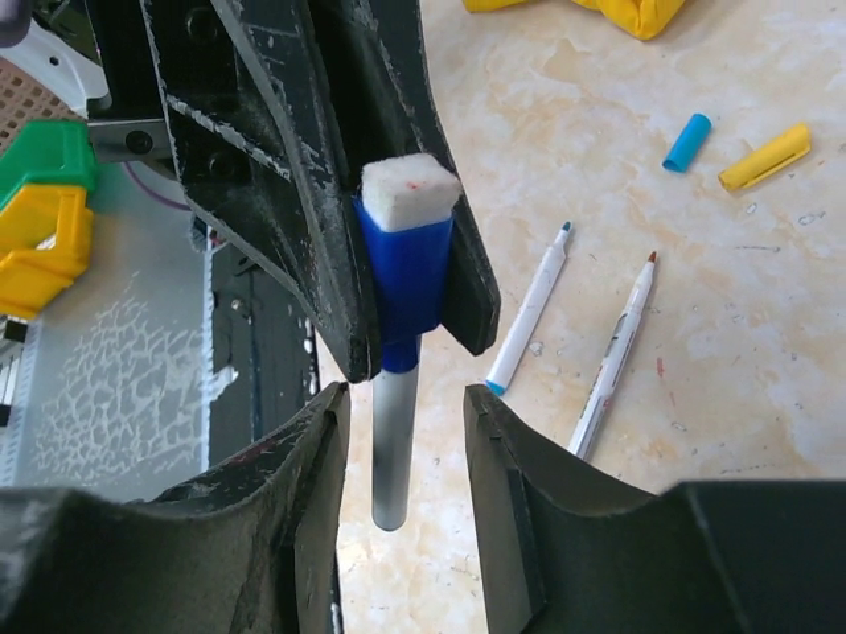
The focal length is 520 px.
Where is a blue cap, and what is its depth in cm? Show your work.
Position in the image: (697, 128)
Endpoints: (671, 170), (705, 117)
Size in the image = √((705 − 671)² + (170 − 117)²) = 63 px
Real size ≈ 3.3 cm
Depth = focal length × real size / size in the image = 520 × 3.3 / 63 = 27.2 cm
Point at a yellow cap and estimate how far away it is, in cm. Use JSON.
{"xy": [791, 145], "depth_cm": 24.8}
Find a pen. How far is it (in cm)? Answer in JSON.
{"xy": [610, 373], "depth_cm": 26.3}
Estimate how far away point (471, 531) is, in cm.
28.7
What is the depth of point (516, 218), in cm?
33.5
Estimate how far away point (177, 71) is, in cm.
10.9
